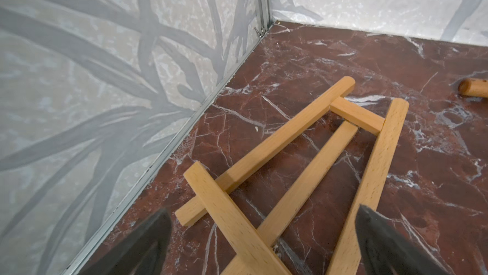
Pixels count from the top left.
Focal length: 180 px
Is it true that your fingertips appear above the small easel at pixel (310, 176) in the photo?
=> No.
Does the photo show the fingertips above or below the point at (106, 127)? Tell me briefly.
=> The fingertips appear below the point at (106, 127) in the photo.
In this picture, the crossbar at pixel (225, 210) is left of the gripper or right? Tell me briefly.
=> It's left for the crossbar at pixel (225, 210).
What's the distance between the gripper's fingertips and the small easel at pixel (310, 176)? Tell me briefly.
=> Something like 128 mm.
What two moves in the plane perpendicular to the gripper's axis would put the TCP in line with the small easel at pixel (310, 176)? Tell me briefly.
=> The gripper should go 55 mm right and 67 mm down.
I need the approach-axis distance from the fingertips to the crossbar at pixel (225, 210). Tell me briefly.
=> About 51 mm.
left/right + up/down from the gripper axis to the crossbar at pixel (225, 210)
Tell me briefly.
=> Go 34 mm left and 65 mm down.
